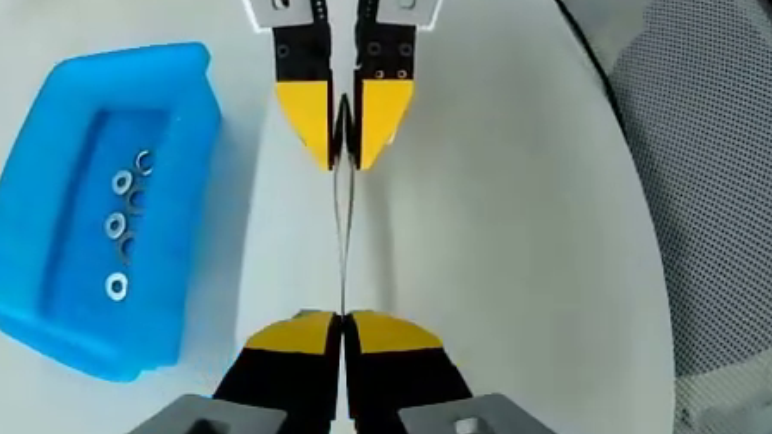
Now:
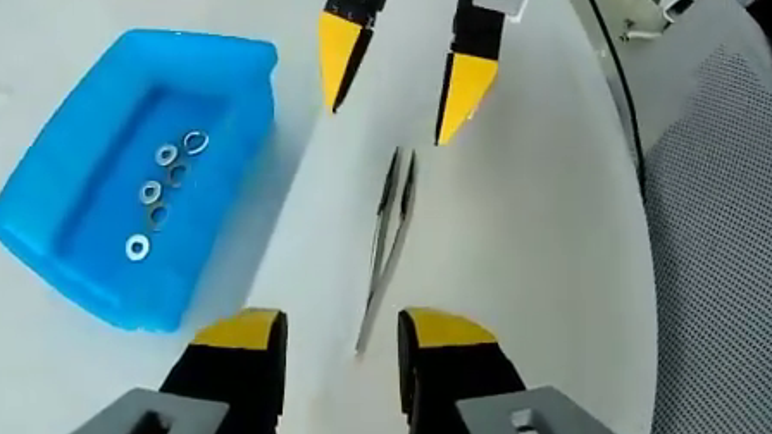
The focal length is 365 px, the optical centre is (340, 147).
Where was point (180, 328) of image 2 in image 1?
[178, 362]
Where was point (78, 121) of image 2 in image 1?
[28, 171]
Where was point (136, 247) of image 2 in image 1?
[116, 286]
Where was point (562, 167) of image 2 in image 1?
[529, 108]
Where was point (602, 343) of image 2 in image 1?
[606, 279]
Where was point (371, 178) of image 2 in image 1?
hidden
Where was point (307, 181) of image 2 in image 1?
[269, 177]
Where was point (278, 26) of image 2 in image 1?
[206, 25]
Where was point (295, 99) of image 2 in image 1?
[240, 92]
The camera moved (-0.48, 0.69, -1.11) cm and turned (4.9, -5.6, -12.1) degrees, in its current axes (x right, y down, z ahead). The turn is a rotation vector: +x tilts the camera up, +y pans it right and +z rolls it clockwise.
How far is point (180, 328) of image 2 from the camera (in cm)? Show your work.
In image 1: (178, 362)
Lens distortion: too large to triangulate
Estimated depth ≈ 15.3 cm
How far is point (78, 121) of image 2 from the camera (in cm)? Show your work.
In image 1: (28, 171)
Lens distortion: too large to triangulate
Estimated depth ≈ 18.5 cm
